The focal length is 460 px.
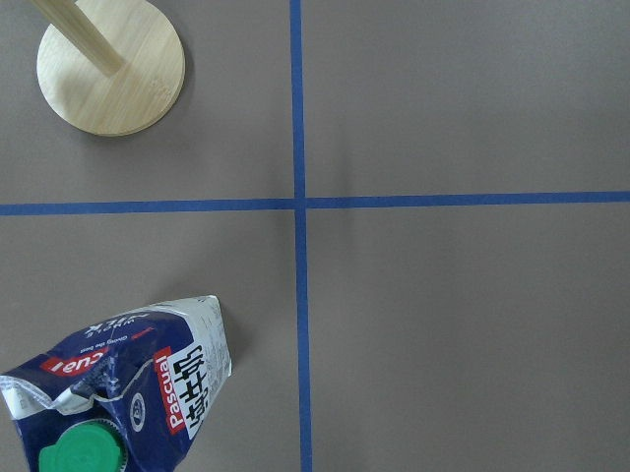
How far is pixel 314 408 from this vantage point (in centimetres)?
40.5

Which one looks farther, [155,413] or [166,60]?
[166,60]

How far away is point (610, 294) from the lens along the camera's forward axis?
0.42 metres

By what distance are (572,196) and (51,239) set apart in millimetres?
471

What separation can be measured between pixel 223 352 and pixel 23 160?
248 mm

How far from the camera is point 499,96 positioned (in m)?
0.42

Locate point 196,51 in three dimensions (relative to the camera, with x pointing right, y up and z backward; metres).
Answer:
(-0.107, 0.169, -0.414)

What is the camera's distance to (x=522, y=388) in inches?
16.26

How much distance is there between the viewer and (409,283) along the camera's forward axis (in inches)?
16.25

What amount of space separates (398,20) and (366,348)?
0.30 meters

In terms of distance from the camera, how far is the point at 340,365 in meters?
0.41

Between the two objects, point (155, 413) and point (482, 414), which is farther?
point (482, 414)

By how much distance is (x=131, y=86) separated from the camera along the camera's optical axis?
398 millimetres

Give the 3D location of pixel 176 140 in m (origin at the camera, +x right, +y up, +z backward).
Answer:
(-0.124, 0.088, -0.410)

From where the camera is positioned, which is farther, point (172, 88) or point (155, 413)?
point (172, 88)

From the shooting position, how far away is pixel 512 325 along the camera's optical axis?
41.5cm

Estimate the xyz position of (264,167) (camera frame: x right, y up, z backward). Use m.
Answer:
(-0.046, 0.063, -0.412)

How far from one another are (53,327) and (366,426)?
0.29 meters

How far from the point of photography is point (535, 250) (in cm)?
41.8

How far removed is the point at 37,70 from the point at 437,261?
39.0cm

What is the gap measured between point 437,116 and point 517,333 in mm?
211
